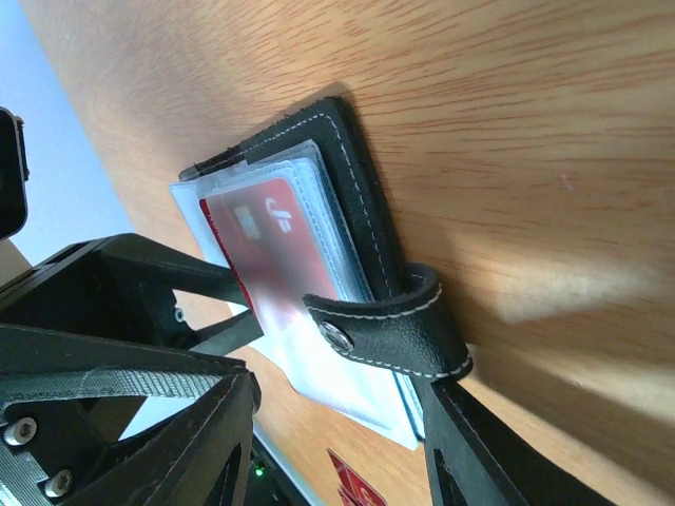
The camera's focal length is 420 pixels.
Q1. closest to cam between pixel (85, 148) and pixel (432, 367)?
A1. pixel (432, 367)

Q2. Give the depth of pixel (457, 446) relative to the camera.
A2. 73 millimetres

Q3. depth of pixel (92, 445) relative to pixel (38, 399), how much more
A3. 25 millimetres

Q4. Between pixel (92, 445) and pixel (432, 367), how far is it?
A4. 114 millimetres

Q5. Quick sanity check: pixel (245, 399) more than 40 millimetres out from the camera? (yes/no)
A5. yes

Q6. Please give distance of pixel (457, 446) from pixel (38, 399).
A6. 103 millimetres

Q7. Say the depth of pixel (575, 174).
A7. 56 millimetres

